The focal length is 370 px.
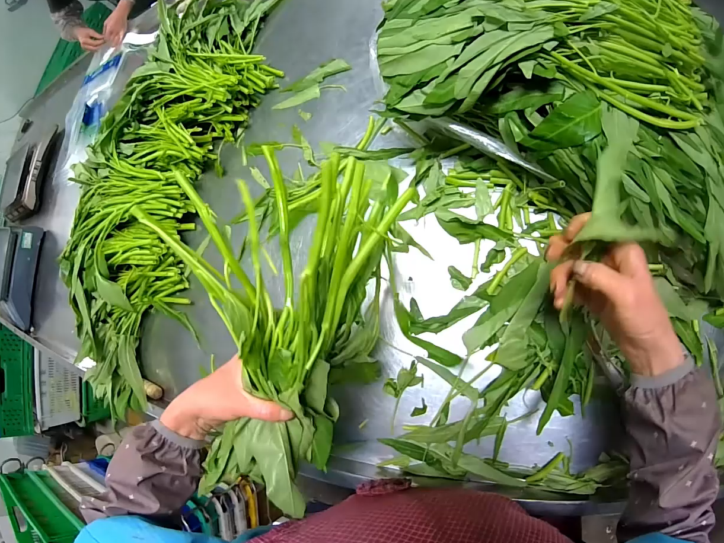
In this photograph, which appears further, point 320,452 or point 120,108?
point 120,108

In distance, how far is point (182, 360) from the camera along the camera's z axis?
0.62 meters

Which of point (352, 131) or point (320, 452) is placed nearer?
point (320, 452)

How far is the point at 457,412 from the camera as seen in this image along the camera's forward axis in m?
0.41

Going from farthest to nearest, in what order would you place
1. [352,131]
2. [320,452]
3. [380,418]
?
[352,131], [380,418], [320,452]

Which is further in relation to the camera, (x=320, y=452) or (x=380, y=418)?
(x=380, y=418)

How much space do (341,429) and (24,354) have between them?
1.65 meters

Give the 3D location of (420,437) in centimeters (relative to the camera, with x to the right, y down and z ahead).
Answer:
(7.8, 20.7, 42.0)

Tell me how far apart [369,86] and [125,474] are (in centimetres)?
60.6

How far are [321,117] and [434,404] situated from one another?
0.45 meters

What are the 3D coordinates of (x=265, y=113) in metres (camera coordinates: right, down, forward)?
(-0.163, -0.281, 0.583)

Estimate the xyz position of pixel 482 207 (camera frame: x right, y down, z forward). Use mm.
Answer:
(155, -80, 441)

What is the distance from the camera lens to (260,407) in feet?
0.98

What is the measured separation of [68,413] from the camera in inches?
49.92

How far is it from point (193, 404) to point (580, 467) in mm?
461

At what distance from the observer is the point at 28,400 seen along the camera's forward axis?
1.09 m

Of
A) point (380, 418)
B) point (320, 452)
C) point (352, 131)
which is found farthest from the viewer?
point (352, 131)

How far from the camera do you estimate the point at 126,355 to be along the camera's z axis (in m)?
0.55

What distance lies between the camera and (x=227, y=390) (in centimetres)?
30.9

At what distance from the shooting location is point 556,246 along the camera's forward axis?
250 mm

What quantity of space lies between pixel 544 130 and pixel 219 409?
411 mm

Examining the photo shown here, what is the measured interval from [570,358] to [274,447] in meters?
0.32

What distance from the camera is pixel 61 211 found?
0.85m
